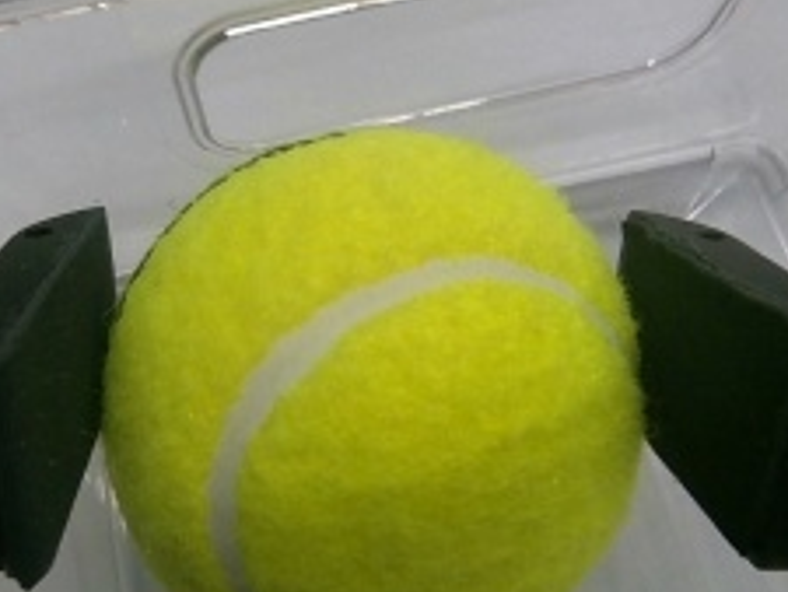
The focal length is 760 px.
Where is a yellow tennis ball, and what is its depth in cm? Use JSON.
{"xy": [372, 390], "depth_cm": 7.6}
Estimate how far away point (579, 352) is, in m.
0.08
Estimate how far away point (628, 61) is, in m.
0.17
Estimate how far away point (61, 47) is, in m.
0.18
